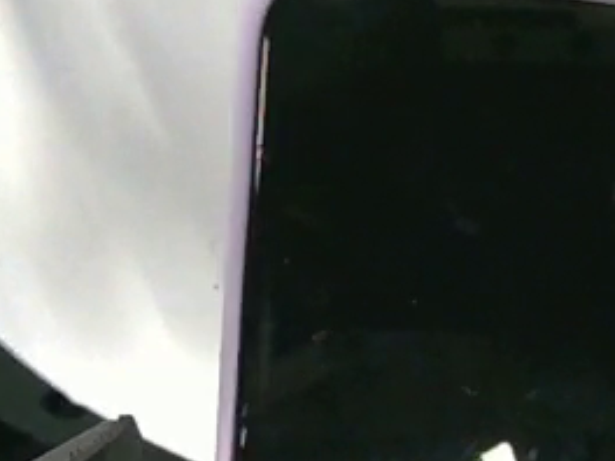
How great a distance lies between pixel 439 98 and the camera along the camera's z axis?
0.13 m

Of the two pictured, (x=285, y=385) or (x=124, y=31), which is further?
(x=124, y=31)

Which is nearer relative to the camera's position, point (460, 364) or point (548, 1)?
point (548, 1)

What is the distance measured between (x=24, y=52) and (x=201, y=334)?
0.11 metres

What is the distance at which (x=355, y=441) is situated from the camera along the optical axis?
150 millimetres

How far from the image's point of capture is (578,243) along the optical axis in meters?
0.13

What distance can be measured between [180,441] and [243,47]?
0.752 ft

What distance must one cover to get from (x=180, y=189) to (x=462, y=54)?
6.80 inches

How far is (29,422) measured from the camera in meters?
0.18

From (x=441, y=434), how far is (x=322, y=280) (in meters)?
0.03

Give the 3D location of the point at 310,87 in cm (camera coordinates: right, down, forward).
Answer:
(0.1, -2.0, 13.0)

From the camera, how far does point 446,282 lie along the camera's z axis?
136mm

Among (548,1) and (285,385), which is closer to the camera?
(548,1)

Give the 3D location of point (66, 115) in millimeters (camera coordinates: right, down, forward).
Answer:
(-76, -36, 308)

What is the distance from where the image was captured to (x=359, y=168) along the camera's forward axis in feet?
0.43

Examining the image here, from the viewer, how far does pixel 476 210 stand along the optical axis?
13.0 cm

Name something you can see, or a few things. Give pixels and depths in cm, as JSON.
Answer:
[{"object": "phone", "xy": [478, 334], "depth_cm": 13.7}]

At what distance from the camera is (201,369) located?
1.017 feet
